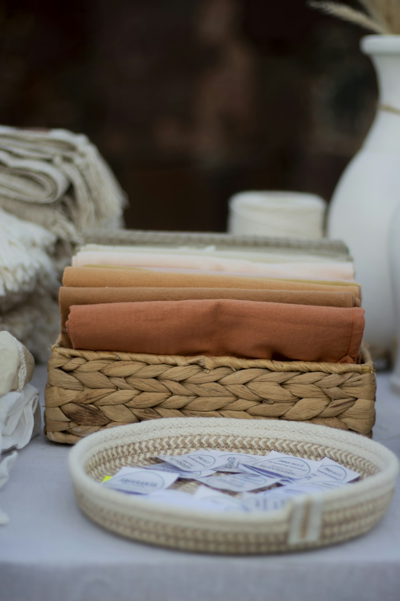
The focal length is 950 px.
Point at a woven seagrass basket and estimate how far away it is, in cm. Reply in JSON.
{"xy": [200, 390], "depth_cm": 95.4}
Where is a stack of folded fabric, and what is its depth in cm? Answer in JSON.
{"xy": [213, 302], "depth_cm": 94.2}
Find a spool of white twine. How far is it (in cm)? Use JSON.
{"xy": [277, 214], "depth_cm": 142.5}
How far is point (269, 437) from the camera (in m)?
0.94
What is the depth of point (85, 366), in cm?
95.2
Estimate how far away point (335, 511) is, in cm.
76.5
